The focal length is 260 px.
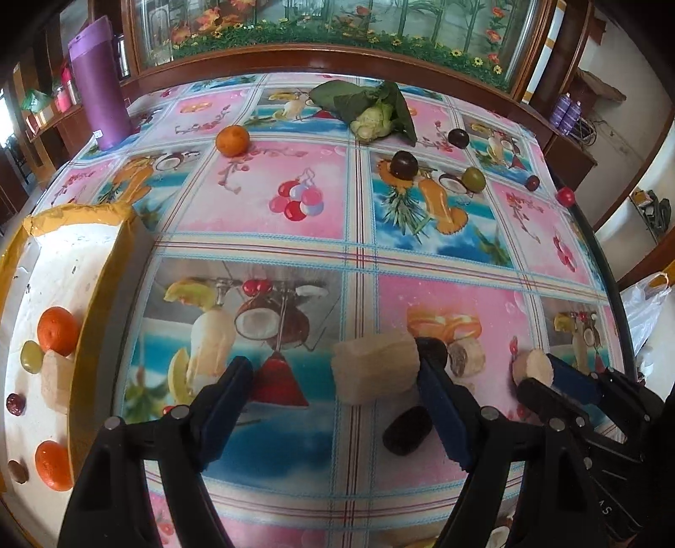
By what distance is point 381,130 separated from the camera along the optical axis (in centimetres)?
22.0

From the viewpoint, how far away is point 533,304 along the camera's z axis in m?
0.161

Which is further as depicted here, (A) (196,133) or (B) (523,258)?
(A) (196,133)

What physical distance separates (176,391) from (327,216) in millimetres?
147

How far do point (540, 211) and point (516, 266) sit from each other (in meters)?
0.132

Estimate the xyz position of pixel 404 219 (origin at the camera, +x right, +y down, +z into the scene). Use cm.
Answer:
(5.3, -5.3, 18.3)

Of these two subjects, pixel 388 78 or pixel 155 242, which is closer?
pixel 155 242

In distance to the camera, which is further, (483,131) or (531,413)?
(483,131)

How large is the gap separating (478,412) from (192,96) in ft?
1.583

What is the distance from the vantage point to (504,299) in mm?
160

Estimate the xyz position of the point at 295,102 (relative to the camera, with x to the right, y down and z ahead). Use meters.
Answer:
(-0.049, -0.245, 0.270)

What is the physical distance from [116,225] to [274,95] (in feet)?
0.888

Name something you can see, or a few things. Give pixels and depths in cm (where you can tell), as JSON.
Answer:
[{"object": "purple flask", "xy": [99, 82]}, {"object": "green fruit", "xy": [473, 179], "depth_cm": 20.5}, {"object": "leafy vegetable", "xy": [371, 112], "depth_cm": 20.8}, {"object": "yellow-rimmed tray", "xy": [101, 295]}, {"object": "dark date", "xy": [407, 430], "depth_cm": 10.3}, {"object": "dark plum", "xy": [435, 350], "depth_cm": 11.8}]

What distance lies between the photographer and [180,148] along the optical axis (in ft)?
0.702

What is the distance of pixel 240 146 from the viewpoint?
19.6cm

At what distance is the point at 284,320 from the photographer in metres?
0.138

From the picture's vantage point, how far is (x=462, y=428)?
6.6 centimetres

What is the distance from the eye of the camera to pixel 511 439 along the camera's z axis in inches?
2.22
